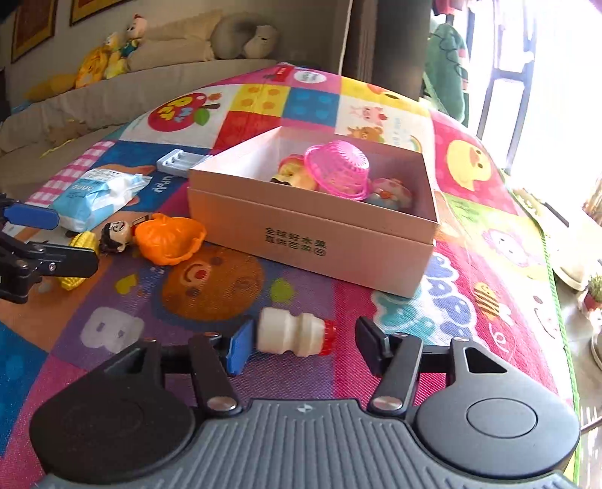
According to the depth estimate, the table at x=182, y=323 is 0.175 meters from the camera.
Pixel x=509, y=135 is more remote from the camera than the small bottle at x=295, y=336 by 1.905 meters.
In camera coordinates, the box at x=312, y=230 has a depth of 0.201 meters.
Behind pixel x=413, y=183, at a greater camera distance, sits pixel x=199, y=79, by 0.688 meters.
